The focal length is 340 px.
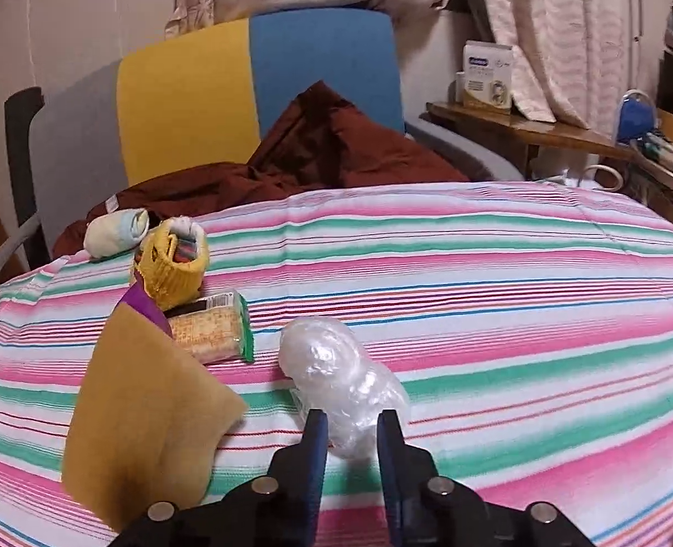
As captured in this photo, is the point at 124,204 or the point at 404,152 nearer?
the point at 404,152

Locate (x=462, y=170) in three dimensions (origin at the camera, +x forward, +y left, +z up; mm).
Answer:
(581, -227, 197)

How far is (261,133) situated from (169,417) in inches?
32.22

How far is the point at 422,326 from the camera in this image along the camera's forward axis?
0.628ft

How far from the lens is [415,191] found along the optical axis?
36.1 cm

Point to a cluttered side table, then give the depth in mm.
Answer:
(553, 134), 676 mm

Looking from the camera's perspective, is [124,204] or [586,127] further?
[586,127]

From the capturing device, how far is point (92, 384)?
0.293ft

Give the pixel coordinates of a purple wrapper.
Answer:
(148, 307)

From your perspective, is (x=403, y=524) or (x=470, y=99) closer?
(x=403, y=524)

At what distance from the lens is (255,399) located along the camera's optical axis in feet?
0.52

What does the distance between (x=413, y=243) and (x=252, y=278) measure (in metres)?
0.13

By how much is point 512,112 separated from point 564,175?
29.2 centimetres

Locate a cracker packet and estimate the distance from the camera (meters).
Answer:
[212, 332], 0.181 meters

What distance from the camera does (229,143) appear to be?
796mm

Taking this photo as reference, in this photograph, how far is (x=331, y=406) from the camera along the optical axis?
0.11 m

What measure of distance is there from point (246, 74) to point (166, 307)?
77.2 centimetres

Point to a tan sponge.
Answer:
[148, 419]

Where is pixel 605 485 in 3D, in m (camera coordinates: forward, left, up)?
(0.092, -0.119, -0.087)

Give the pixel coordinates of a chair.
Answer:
(248, 90)

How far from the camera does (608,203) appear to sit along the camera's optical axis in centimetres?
35.9

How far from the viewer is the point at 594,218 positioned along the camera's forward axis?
0.32 metres

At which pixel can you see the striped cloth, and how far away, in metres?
(526, 329), 0.181 metres
